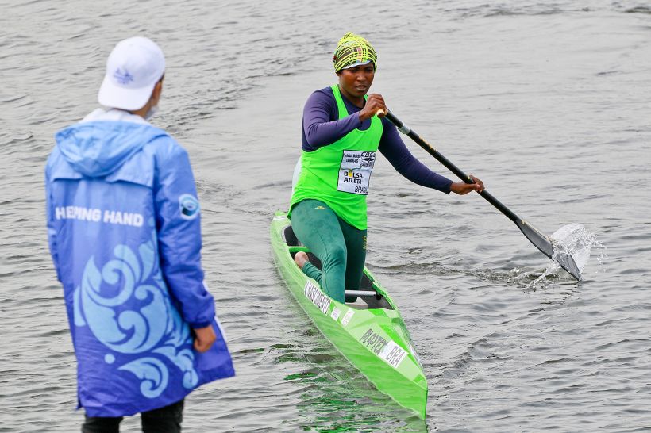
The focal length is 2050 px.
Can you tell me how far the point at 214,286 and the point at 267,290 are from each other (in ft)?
1.65

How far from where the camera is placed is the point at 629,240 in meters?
21.0

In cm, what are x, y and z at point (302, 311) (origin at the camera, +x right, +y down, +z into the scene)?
(-19, 81, 1747)

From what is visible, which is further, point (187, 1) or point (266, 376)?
point (187, 1)

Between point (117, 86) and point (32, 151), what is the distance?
21808mm

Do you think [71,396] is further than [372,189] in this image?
No

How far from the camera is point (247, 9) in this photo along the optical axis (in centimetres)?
4675

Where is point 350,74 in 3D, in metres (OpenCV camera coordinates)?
(0.17, -0.98, 14.22)

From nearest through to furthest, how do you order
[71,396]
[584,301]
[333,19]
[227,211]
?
1. [71,396]
2. [584,301]
3. [227,211]
4. [333,19]

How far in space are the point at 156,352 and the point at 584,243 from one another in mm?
12797

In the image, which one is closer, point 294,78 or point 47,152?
point 47,152

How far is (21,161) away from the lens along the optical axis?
28.2 m

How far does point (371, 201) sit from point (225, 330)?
8.39m

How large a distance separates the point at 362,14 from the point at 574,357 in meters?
30.6

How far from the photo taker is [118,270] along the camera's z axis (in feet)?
24.5

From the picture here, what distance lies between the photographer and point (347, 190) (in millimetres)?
14820

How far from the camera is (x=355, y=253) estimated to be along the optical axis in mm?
15359

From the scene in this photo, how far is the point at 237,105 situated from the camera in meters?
33.7

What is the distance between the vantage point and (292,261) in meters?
17.9

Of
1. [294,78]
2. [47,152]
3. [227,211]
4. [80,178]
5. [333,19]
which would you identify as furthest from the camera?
[333,19]

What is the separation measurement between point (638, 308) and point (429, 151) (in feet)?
7.96

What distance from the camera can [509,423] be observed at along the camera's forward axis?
12977mm

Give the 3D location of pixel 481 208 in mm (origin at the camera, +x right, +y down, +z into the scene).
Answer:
(1840, -89, 24187)
